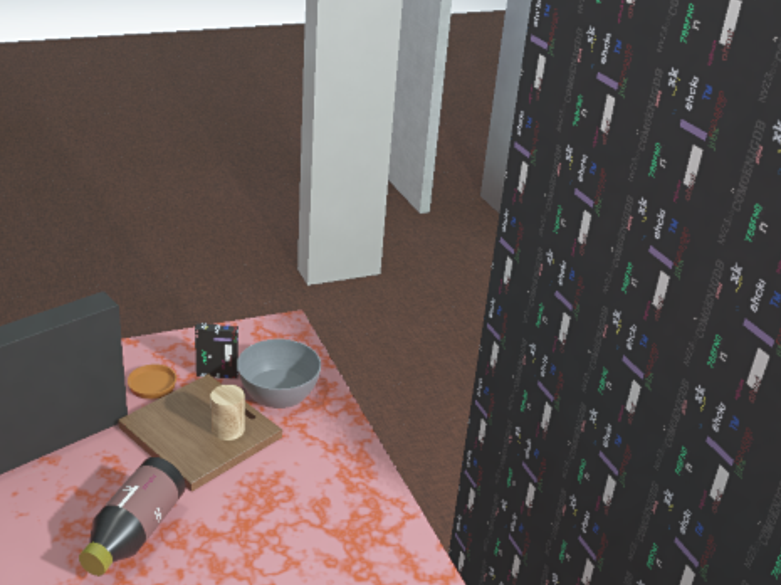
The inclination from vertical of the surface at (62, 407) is 0 deg.
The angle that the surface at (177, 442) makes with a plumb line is 90 deg.
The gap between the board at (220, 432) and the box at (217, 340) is 0.9 centimeters.
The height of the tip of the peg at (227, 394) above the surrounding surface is 5.1 centimeters.
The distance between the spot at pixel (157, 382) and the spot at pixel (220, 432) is 14.9 centimeters.
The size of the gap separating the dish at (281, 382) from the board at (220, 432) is 1.1 centimeters.
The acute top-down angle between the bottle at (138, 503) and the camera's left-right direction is 70 deg.
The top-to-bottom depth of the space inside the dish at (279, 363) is 3.8 centimeters.
